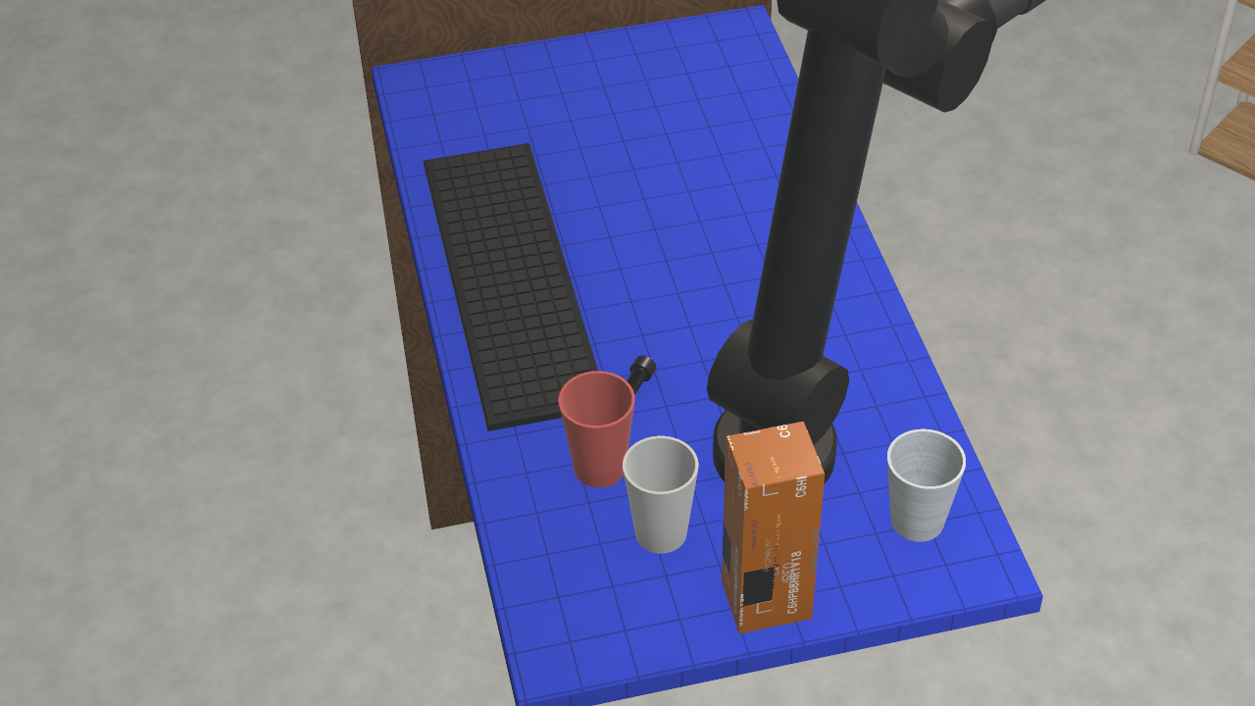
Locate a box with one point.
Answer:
(771, 526)

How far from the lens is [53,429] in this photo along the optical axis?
130.26 inches

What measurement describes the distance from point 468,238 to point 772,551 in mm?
629

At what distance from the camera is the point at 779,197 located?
1.770m

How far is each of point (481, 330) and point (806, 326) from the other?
17.01 inches

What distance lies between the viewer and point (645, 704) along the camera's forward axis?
2908mm

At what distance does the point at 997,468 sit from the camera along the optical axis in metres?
3.212

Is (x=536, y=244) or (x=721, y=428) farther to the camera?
(x=536, y=244)

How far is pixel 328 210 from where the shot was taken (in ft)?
12.071

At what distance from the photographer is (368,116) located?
3869mm

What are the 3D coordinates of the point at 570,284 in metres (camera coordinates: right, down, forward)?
(-0.064, -0.076, 2.159)

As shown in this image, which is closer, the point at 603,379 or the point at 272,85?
the point at 603,379

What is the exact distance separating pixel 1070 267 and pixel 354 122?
4.687 ft

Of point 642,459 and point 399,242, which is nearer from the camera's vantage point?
point 642,459

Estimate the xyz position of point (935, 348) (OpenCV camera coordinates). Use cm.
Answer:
(54.4, -0.8, 340.2)

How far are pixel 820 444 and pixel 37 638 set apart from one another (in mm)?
1571

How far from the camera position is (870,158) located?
3.754m

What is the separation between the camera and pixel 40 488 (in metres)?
3.219

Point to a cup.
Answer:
[661, 475]
